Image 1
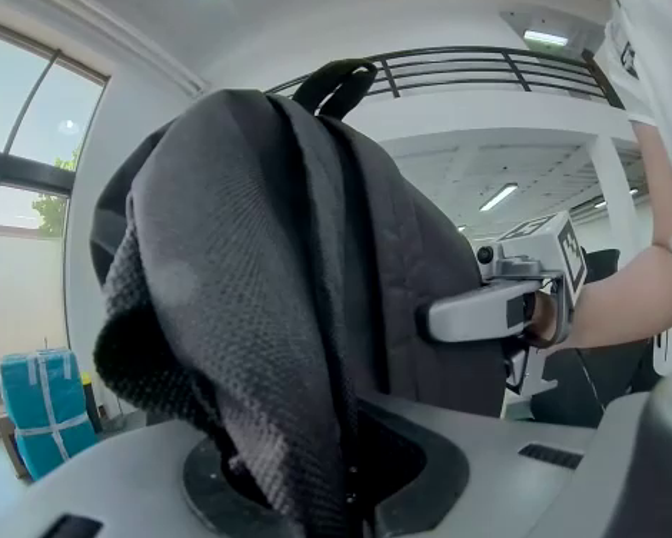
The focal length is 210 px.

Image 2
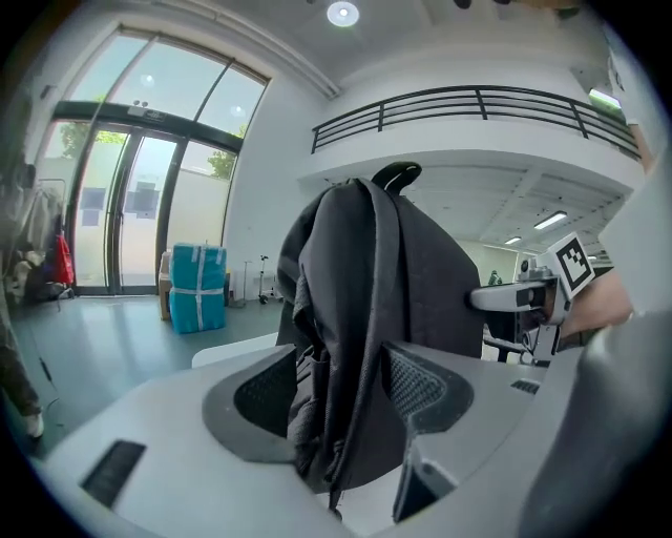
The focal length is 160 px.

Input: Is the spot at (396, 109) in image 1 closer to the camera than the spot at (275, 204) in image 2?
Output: Yes.
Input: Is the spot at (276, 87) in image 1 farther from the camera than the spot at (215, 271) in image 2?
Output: Yes.
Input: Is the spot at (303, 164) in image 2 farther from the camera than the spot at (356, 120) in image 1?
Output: Yes.
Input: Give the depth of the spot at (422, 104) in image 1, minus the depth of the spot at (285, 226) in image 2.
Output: -3.8 feet.
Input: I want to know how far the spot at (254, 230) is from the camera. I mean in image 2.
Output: 8.0 feet.
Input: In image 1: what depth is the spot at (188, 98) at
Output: 8.7 feet.
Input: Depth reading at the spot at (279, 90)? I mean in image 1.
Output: 7.4 feet.
